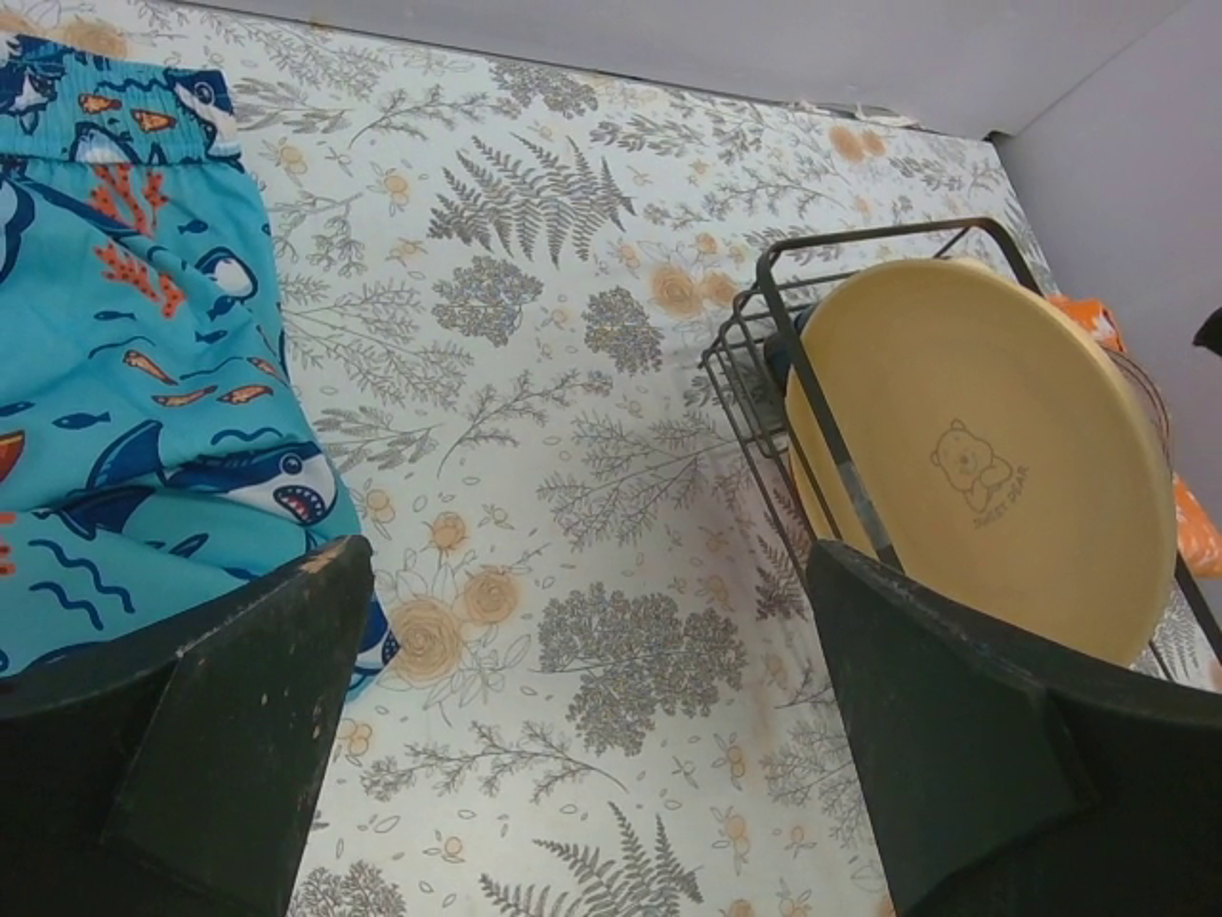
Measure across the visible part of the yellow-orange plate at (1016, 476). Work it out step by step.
Real span ≈ 12.4 cm
Opposite edges: (883, 523), (1135, 399)
Span in the image = √((1135 - 883)² + (523 - 399)²) = 281 px
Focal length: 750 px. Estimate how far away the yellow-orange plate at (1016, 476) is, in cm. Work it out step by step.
Depth = focal length × real span / span in the image = 750 × 12.4 / 281 = 33.1 cm
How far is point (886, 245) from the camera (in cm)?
64.9
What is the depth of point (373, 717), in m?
0.338
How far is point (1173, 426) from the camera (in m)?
0.738
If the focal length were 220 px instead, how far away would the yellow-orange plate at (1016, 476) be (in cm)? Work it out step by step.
Depth = focal length × real span / span in the image = 220 × 12.4 / 281 = 9.7 cm
